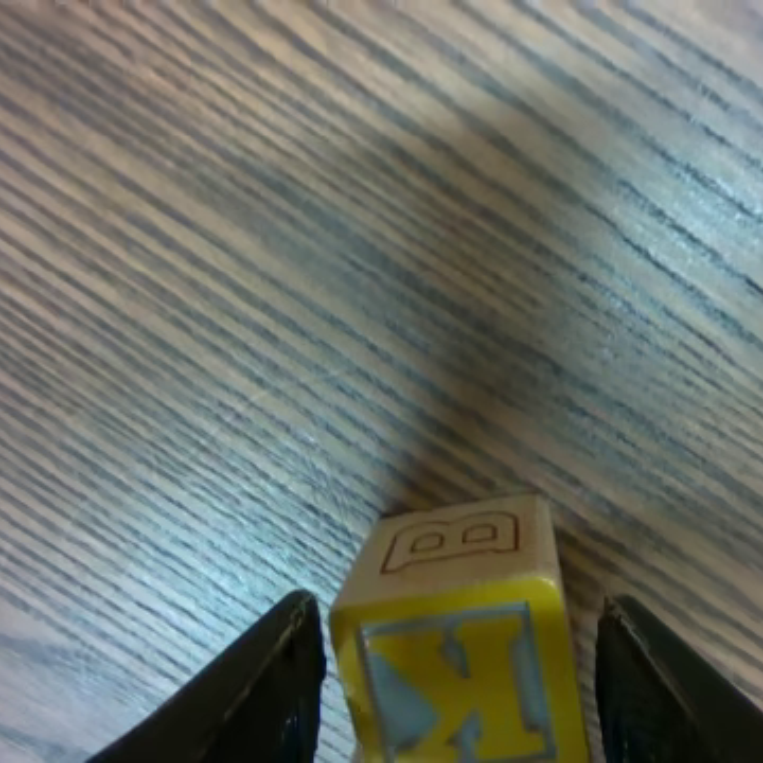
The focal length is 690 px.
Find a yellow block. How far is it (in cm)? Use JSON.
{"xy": [463, 634], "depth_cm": 8.4}
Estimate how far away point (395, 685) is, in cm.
8.6
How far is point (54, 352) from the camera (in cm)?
11.5
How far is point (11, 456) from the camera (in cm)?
11.9
